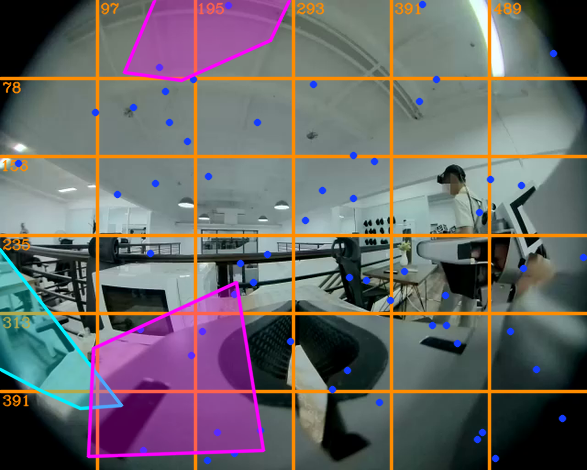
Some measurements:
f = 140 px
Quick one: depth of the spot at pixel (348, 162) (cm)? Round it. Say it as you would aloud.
three hundred forty centimetres
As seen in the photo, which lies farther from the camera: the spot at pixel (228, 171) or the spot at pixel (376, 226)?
the spot at pixel (376, 226)
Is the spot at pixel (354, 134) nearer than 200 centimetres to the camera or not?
no
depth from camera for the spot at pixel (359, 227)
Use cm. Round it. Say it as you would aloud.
five hundred nine centimetres
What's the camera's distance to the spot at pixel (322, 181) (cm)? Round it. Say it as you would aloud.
four hundred twenty-nine centimetres
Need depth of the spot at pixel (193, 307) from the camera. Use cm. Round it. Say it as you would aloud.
thirty-three centimetres
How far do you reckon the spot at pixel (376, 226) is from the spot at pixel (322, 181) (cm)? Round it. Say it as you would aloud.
two hundred fifty-nine centimetres
